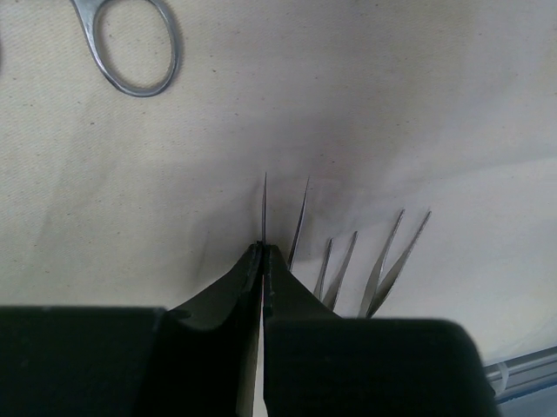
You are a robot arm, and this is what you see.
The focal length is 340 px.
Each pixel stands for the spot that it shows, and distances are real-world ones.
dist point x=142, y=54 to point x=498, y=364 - 37 centimeters
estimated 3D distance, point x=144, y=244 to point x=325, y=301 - 10 centimeters
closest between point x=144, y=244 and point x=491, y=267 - Point x=144, y=244
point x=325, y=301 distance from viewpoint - 18 centimeters
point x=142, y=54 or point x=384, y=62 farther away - Point x=384, y=62
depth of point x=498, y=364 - 31 centimeters
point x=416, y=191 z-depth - 16 centimeters
